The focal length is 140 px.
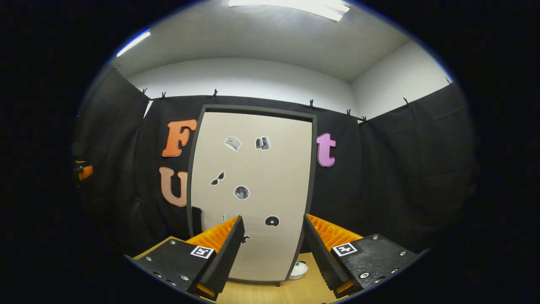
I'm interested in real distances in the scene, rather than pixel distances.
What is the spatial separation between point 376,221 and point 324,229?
107.9 centimetres

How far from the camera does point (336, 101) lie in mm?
1274

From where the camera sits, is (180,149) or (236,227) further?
(180,149)

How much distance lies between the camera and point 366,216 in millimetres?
809

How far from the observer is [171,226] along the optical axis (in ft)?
2.141

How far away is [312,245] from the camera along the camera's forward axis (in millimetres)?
95

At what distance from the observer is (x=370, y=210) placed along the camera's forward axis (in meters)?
0.798

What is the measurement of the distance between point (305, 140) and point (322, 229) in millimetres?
244

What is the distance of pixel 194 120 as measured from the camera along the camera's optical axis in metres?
0.774

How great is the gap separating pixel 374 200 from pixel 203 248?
1.191 metres

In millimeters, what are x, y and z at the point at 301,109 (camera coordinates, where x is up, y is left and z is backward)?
(359, -209, -877)

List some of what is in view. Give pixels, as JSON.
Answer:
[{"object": "dark handle", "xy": [196, 217]}, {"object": "cabinet", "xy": [253, 169]}]

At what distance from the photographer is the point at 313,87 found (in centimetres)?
121.2

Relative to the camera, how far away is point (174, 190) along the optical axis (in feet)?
2.405

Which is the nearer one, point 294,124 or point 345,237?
point 345,237

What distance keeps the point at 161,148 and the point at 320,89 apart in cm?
158.6

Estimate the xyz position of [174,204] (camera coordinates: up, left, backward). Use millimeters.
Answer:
(-394, 675, -712)

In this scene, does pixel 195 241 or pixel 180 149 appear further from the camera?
pixel 180 149
